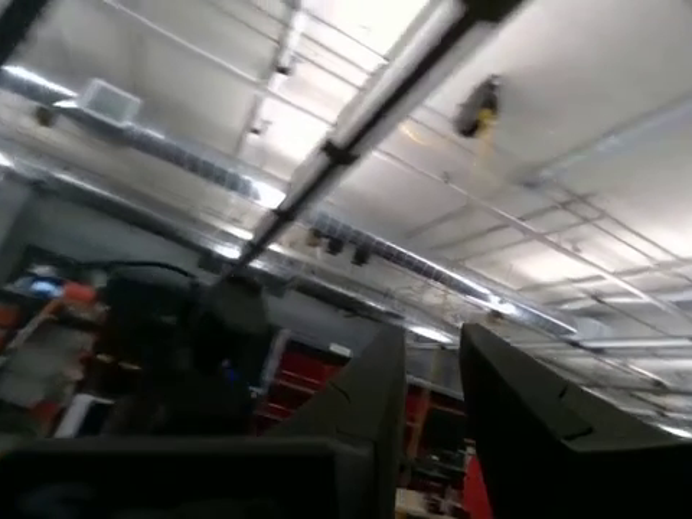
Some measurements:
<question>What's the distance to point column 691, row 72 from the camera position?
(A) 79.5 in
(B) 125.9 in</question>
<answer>A</answer>
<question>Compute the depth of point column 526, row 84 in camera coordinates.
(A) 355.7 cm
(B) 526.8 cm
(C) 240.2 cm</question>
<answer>C</answer>
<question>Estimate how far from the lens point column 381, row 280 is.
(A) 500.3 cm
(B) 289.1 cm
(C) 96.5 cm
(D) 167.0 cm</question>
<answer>A</answer>
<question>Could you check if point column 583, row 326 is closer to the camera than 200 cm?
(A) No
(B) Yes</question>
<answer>A</answer>
